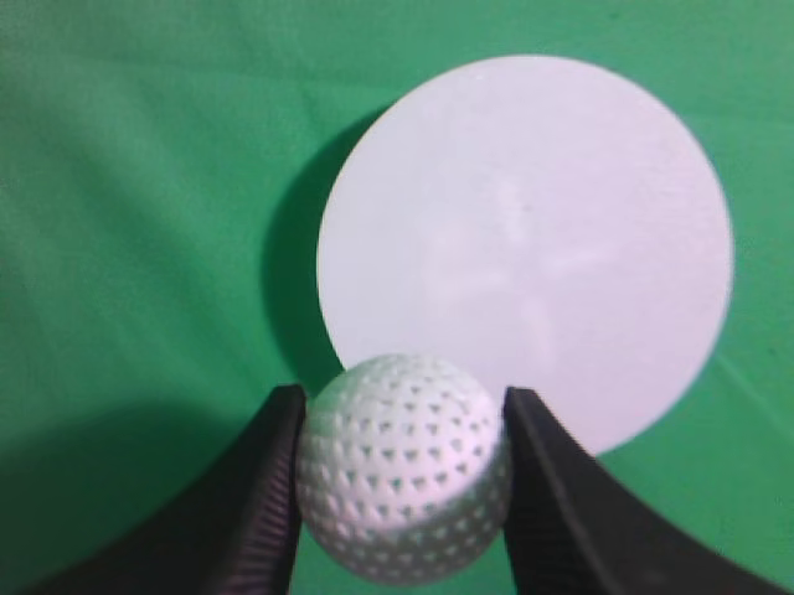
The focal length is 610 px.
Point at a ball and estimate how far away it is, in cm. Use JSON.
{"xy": [405, 484], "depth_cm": 9.0}
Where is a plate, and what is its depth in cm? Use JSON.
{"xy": [535, 234], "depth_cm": 17.8}
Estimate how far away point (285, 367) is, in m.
0.196
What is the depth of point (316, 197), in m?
0.191
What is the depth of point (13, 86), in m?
0.199
